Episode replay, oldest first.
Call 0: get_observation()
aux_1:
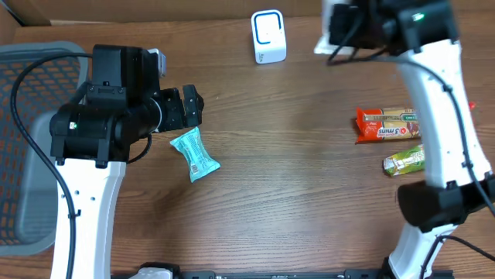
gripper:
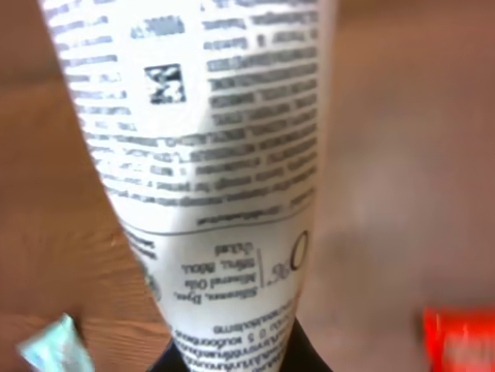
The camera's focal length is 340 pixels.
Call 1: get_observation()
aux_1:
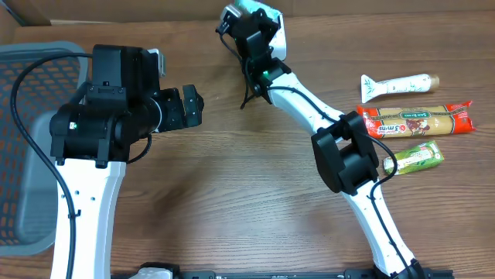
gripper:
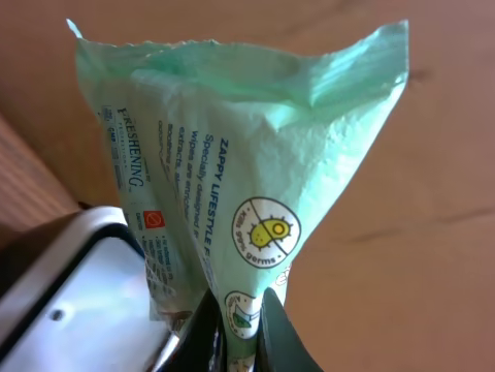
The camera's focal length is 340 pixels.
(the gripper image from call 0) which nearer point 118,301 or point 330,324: point 330,324
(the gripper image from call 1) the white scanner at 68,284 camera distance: 13 centimetres
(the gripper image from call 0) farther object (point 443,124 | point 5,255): point 5,255
